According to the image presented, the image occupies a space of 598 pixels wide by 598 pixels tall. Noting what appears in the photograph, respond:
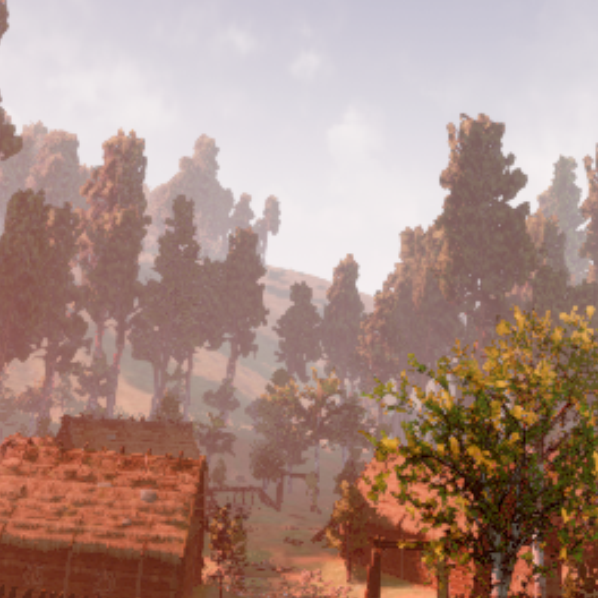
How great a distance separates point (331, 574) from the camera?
54.7 metres

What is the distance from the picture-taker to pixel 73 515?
43.3 metres

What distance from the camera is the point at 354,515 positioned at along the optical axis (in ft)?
178

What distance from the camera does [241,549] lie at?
53.6m

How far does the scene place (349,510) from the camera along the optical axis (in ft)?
175

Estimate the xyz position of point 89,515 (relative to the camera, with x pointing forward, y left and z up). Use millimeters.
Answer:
(43362, 12143, -11934)

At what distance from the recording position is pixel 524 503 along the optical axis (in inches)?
855

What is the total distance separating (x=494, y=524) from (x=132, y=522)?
27289mm

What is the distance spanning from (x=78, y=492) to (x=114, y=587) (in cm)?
566

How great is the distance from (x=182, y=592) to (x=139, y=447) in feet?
82.0

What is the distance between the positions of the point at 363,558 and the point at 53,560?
74.9 ft

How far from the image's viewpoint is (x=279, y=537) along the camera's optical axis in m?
63.3

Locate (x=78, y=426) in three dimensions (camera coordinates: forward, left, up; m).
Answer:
(63.78, 19.16, -10.46)

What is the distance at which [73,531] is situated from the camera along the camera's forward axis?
4255 centimetres

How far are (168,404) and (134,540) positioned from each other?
3842cm

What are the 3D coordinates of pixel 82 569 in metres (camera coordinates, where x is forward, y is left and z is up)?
(42.20, 12.07, -14.43)

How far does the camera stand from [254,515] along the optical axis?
71412 mm
